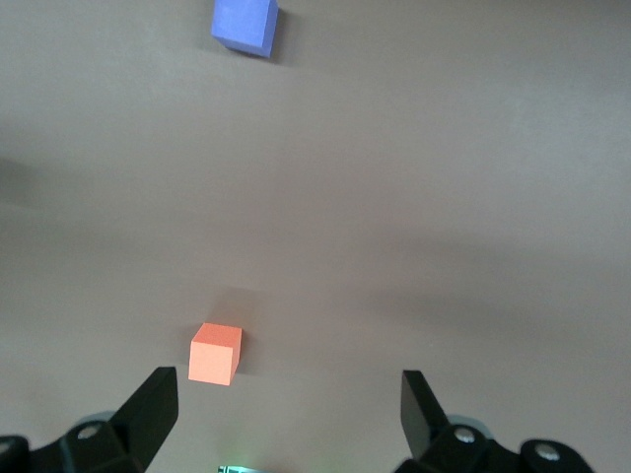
Scrolling through this picture from its lower end, which of the orange block at pixel [215, 345] or the blue block at pixel [244, 24] do you come across first?

The orange block.

Suppose the image is mirrored across its vertical midline. Is the orange block at pixel [215, 345] then left or right of centre?

Right.

Which way should I slide the crop box to centre the orange block at pixel [215, 345], left or right?

Left.

